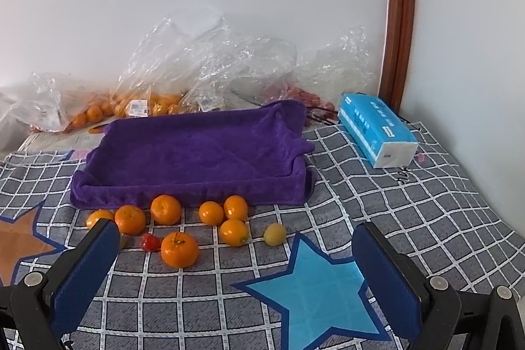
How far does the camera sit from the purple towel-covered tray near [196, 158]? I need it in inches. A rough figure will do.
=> 18 inches
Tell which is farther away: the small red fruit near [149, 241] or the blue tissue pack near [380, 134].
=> The blue tissue pack
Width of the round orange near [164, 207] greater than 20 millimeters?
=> Yes
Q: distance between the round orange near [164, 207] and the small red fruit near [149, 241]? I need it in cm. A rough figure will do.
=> 5 centimeters
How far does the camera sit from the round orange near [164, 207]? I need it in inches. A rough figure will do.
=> 13 inches
